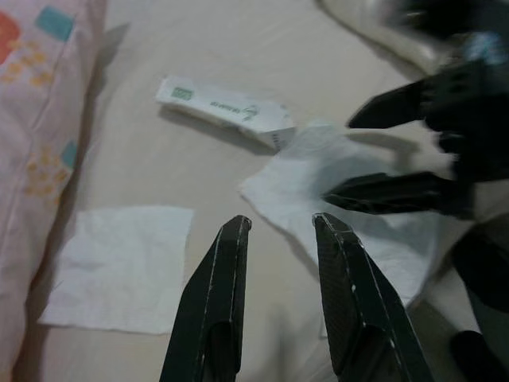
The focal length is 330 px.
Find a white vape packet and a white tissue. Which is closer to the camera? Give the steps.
White vape packet: pixel (264, 121), depth ≈ 27.9 cm
White tissue: pixel (119, 280), depth ≈ 24.8 cm
Comparison: 24.8 < 27.9
Closer: white tissue
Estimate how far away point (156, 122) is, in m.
0.343
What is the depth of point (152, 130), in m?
0.338
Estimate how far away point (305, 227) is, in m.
0.238
